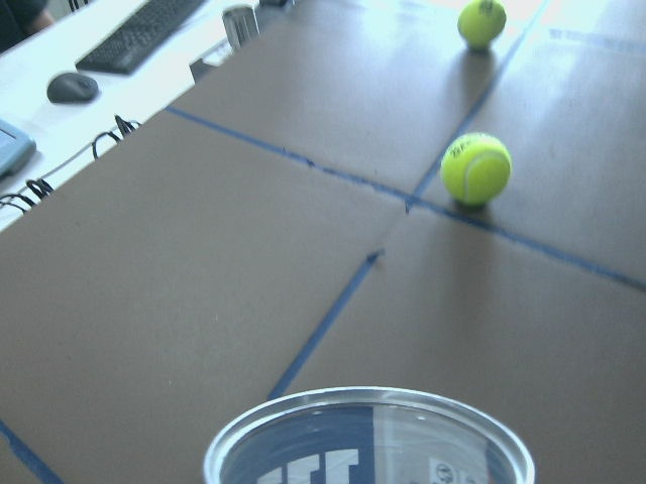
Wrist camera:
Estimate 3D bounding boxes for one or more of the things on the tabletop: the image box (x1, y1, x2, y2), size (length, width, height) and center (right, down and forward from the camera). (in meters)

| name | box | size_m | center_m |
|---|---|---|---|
| yellow tennis ball | [440, 133, 512, 206] | [0.062, 0.047, 0.068] | [0.154, -0.066, 0.481] |

